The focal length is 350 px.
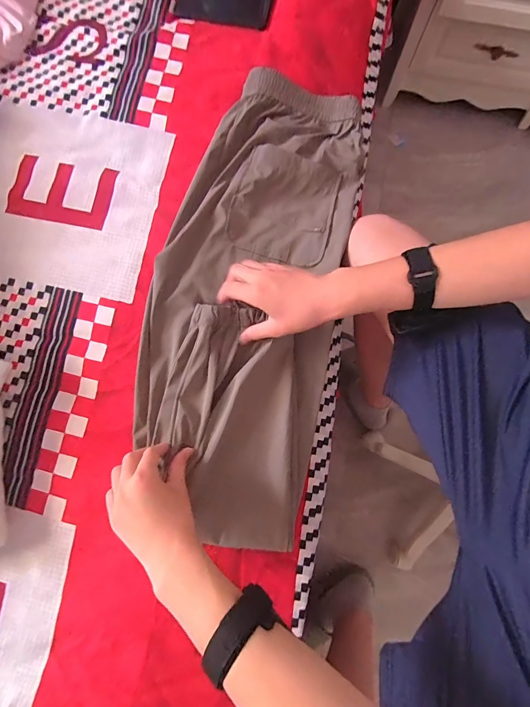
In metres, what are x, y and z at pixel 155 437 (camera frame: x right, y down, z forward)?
(-0.143, 0.110, 0.451)

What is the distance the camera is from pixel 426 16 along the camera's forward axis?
0.84 m

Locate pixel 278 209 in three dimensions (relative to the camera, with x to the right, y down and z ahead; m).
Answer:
(0.021, -0.221, 0.531)

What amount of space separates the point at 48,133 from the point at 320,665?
78.5cm

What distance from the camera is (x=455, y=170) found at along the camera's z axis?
105.6 cm

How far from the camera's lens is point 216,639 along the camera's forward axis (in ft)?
0.93

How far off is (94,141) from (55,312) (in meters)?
0.29

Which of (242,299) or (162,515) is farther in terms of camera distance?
(242,299)

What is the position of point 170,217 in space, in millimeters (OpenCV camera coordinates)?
(-145, -208, 528)

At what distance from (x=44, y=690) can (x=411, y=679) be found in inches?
17.05

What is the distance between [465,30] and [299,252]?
0.81 m

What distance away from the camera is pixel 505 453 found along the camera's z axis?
0.38 meters

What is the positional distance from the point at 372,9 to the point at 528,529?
2.755ft

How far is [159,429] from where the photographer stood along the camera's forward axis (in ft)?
1.49

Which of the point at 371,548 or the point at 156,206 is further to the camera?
the point at 371,548

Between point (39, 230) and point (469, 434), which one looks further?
point (39, 230)

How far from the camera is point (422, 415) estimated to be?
49.1 cm

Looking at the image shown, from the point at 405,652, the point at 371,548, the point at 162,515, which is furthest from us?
the point at 371,548

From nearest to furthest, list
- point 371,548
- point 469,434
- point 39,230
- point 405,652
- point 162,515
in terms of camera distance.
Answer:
point 162,515 → point 469,434 → point 405,652 → point 39,230 → point 371,548

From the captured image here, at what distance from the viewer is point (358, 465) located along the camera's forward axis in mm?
887

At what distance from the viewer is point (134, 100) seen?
570mm

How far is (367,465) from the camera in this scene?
0.89 meters

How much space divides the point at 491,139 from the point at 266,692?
1.46 metres
